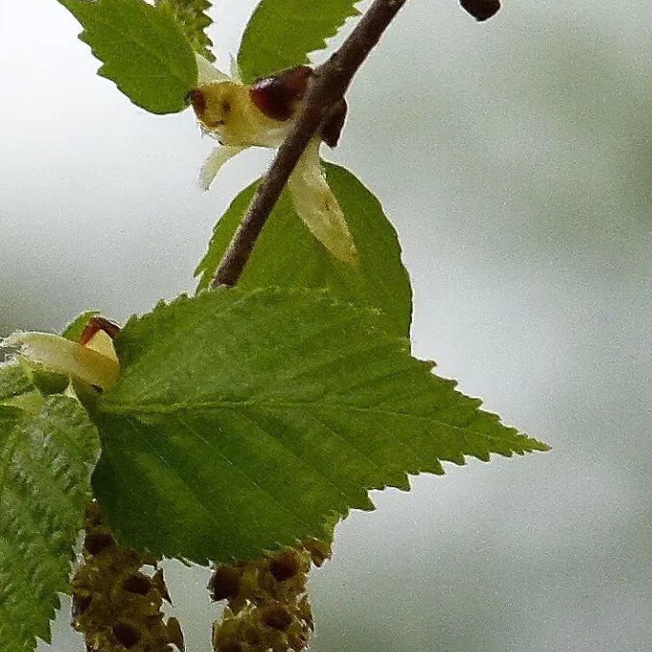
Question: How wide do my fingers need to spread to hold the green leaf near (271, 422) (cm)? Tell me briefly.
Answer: Close to 2.1 centimeters.

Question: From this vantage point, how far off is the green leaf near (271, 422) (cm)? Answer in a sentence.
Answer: I'd say 18.4 centimeters.

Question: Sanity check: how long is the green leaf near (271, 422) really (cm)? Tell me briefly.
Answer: 3.7 centimeters end to end.

